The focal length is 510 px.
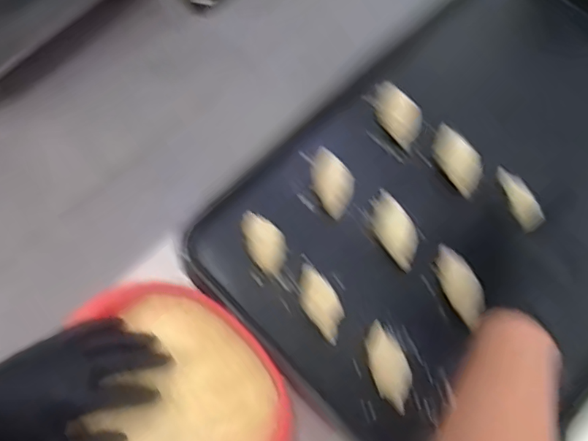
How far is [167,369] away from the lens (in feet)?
1.560

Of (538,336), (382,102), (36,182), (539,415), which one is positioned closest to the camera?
(539,415)

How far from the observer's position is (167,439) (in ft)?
1.523

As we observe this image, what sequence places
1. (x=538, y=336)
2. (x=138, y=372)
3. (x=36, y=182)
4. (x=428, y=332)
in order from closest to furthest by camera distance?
1. (x=538, y=336)
2. (x=138, y=372)
3. (x=428, y=332)
4. (x=36, y=182)

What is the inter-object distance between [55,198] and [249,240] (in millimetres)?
1400

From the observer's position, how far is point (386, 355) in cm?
49.7

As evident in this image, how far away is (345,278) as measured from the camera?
0.561 metres

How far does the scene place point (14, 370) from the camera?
16.35 inches

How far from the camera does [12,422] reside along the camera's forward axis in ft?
1.291

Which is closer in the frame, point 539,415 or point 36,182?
point 539,415

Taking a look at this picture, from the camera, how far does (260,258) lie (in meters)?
0.531

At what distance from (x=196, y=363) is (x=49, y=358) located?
13.3 centimetres

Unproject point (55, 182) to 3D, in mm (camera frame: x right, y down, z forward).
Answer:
(-816, -131, 1680)

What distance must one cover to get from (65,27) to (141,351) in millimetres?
1522

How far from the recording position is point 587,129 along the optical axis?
617 mm

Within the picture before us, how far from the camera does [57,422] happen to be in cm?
40.7

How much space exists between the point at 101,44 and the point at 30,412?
167.9 centimetres

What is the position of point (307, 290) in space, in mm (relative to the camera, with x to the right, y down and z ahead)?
(13, 70, 505)

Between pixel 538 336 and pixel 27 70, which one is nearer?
pixel 538 336

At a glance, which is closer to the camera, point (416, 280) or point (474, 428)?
point (474, 428)

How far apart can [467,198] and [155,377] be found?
0.381 meters

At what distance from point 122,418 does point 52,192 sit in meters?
1.432

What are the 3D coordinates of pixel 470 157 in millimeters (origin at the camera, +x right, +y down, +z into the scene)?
(195, -70, 576)
